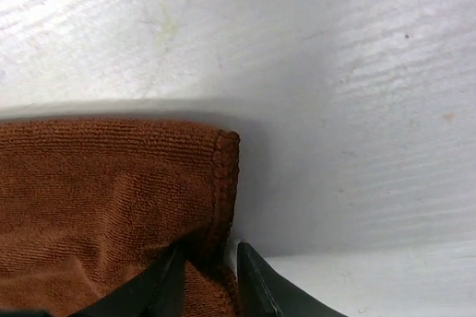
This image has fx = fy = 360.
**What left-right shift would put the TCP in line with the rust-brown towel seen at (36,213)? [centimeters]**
left 7.1 cm

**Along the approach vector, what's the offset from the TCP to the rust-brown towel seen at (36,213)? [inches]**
0.4 in

